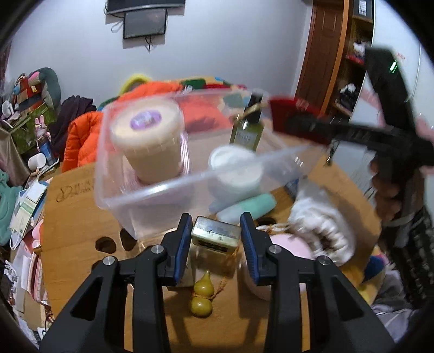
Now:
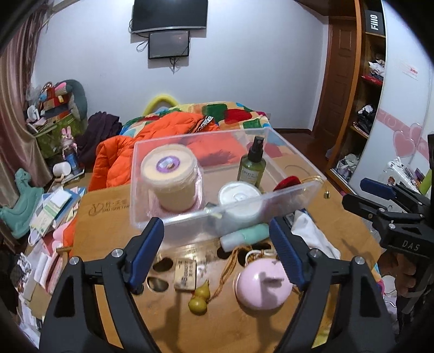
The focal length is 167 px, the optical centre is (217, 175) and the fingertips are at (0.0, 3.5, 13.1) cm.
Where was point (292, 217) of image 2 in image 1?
[296, 186]
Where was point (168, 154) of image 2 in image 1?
[146, 109]
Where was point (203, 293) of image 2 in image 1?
[205, 290]
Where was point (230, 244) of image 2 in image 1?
[229, 220]
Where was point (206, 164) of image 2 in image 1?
[190, 131]
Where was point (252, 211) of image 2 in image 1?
[252, 177]
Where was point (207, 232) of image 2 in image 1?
[199, 208]
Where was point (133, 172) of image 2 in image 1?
[102, 138]
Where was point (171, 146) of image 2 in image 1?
[150, 100]
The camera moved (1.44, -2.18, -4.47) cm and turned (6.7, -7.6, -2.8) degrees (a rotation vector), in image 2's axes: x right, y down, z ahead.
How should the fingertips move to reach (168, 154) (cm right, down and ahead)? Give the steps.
Same point in image 1: (146, 109)
Lens distortion: too large to triangulate
Depth ≈ 19.8 cm
Right of the camera = (x - centre x) × depth / focal length = (168 - 217) × 19.8 / 167 = -5.8 cm
Down from the camera = (y - centre y) × depth / focal length = (154 - 175) × 19.8 / 167 = -2.5 cm
From the fingertips = (right, down, depth) - fingertips = (-5.8, -2.5, 19.8) - (0.0, 3.5, 13.1) = (-5.8, -6.0, 6.7) cm
Between the fingers? no
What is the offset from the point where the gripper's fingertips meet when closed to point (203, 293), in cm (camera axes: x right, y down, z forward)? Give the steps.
Same point in image 1: (205, 290)
Lens distortion: too large to triangulate
Depth ≈ 14.3 cm
Right of the camera ≈ -1.5 cm
Down from the camera ≈ 12.4 cm
From the fingertips = (right, down, depth) - fingertips = (-1.5, 12.4, 14.3) - (0.0, 3.5, 13.1) = (-1.5, 8.9, 1.2) cm
Between the fingers? no
